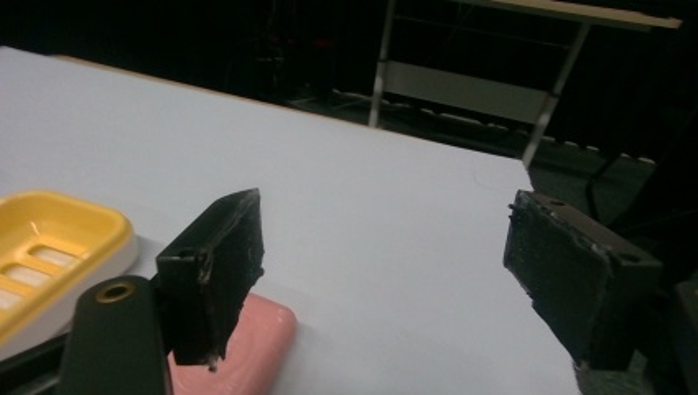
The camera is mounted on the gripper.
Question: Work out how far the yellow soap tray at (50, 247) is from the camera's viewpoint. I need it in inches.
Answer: approx. 9.4 inches

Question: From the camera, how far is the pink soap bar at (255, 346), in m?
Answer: approx. 0.178 metres

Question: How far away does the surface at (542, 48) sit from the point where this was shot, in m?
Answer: approx. 1.724 metres

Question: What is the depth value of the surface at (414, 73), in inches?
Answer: approx. 69.6 inches

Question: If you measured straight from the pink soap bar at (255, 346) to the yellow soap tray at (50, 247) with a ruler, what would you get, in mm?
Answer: approx. 170 millimetres

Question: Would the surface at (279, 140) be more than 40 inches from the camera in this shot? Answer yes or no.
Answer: no

